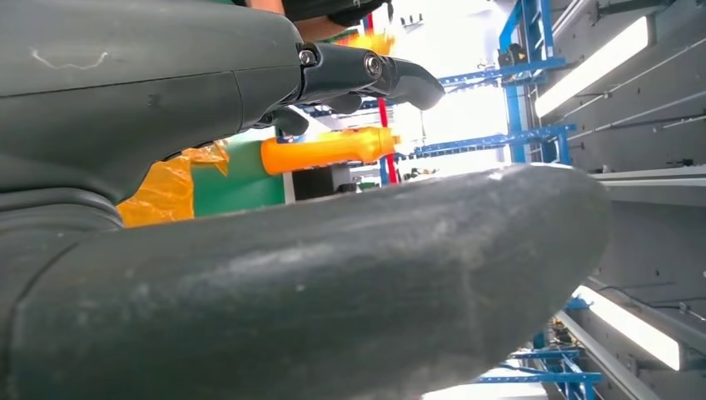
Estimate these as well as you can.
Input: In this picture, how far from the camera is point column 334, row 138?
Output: Roughly 0.640 m.
